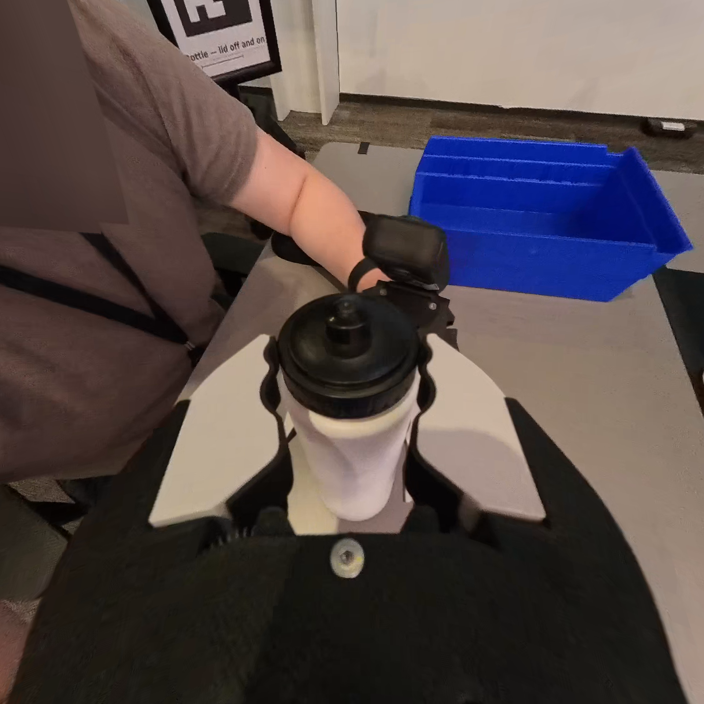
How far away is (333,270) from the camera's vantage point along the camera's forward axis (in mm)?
395

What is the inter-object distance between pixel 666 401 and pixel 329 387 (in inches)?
16.54

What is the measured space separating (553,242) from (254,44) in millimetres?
819

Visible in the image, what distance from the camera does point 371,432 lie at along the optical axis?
13.0 cm

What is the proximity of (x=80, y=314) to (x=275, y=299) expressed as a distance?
0.22 metres

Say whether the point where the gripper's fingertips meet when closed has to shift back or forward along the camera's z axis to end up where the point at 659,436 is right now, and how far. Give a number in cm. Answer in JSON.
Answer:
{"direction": "forward", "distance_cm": 16.5}

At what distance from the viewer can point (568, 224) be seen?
0.48 metres

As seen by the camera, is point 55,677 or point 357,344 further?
point 357,344

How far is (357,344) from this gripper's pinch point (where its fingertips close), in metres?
0.03

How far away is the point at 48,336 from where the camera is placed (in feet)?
0.76

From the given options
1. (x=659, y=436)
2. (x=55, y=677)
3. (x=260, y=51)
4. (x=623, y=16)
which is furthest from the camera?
(x=623, y=16)

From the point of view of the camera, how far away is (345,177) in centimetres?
57.5

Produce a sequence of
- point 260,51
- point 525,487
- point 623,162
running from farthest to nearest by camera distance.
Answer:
1. point 260,51
2. point 623,162
3. point 525,487

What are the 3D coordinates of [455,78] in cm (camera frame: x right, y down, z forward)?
(75.6, -199.5, 215.5)

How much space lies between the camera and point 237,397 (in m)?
0.09

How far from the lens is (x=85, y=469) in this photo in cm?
36.6

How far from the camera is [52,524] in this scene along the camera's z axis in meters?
0.39

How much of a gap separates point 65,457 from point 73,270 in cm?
17.7

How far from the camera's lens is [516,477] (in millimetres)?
68

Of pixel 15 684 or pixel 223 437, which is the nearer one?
pixel 15 684

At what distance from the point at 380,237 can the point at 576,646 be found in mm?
158

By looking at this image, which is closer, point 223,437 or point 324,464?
point 223,437

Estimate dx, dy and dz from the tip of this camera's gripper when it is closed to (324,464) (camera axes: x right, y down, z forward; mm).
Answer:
(-14, 70, 22)

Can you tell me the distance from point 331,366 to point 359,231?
0.30 metres

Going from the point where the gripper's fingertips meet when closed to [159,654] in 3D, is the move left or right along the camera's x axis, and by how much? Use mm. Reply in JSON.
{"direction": "left", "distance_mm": 25}

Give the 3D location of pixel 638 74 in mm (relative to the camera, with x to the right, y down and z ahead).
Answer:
(1877, -1812, 1932)

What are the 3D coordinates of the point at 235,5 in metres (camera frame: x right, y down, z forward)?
(-0.245, -0.728, 0.620)
